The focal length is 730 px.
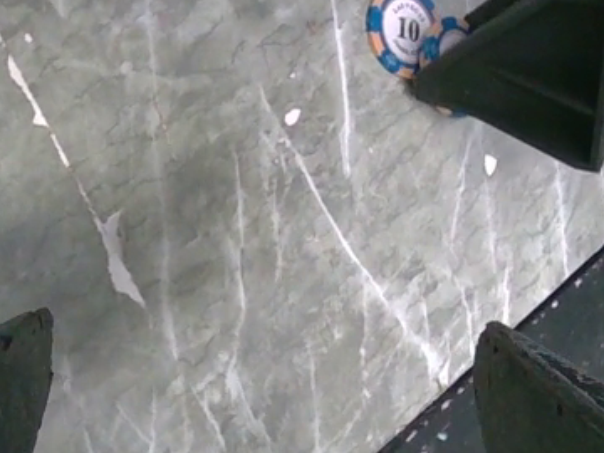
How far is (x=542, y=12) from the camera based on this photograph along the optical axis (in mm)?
236

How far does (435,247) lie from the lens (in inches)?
12.22

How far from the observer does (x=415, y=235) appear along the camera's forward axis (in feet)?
1.00

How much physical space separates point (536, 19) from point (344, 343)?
13.5 cm

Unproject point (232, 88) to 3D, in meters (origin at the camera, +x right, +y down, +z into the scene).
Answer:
(-0.025, -0.049, 0.259)

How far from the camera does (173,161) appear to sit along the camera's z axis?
0.25 metres

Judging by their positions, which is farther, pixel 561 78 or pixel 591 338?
pixel 591 338

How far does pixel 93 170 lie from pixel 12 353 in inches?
4.46

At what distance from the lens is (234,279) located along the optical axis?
25.7 cm

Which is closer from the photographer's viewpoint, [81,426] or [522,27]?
[81,426]

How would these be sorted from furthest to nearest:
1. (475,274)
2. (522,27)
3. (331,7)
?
(475,274), (331,7), (522,27)

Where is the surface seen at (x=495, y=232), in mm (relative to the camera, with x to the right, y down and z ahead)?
(88, 3, 331)

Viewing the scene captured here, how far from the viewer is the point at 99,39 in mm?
233

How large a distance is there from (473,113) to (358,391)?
118mm

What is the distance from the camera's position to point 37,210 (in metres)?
0.22

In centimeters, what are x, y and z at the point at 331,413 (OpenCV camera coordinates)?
(1.1, 7.2, 27.8)

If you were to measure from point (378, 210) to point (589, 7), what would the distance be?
0.11 m

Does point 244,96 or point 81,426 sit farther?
point 244,96

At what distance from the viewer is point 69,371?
0.22 metres

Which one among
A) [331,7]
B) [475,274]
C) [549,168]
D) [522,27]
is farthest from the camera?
[549,168]

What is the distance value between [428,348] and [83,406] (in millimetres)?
147

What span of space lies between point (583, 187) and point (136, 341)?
243mm

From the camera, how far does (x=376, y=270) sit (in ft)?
0.96
